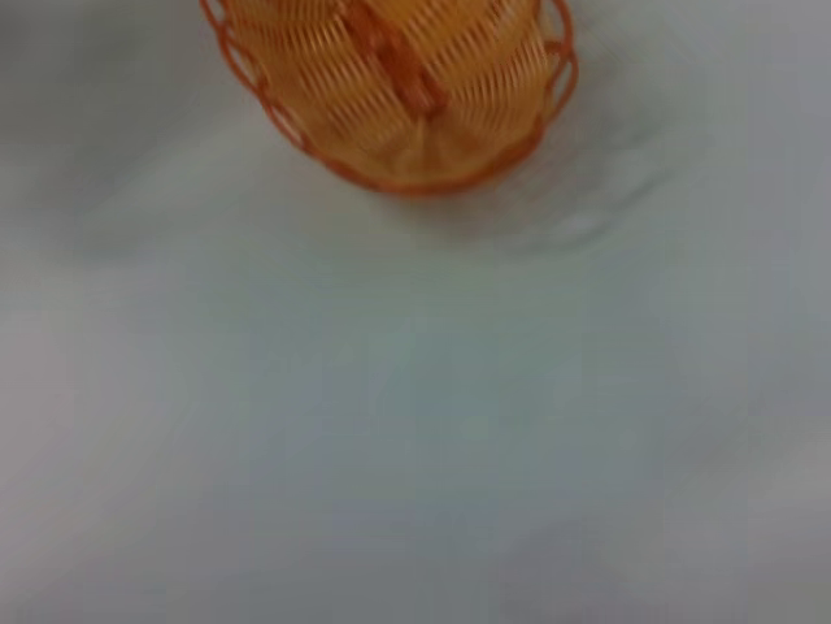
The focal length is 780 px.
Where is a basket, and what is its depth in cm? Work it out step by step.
Position in the image: (417, 98)
Endpoints: (259, 98), (569, 98)
Span in pixels = 569 − 259 = 310 px
True span ≈ 12.9 cm
Distance from the camera = focal length × true span ÷ span in pixels = 780 × 12.9 ÷ 310 = 32.5 cm
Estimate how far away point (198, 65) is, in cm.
35.9
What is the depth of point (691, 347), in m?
0.29
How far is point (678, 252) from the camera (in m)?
0.30
